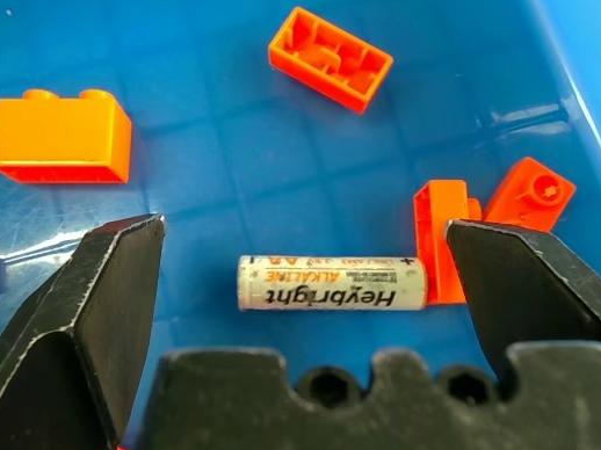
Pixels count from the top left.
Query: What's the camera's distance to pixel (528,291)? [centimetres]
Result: about 7.7 cm
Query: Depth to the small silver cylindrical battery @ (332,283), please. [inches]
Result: about 4.5 in
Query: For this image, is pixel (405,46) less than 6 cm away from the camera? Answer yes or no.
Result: no
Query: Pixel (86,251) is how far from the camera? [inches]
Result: about 2.8 in
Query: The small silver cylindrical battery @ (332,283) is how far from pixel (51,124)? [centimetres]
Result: about 8.3 cm
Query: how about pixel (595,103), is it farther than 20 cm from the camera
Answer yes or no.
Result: no
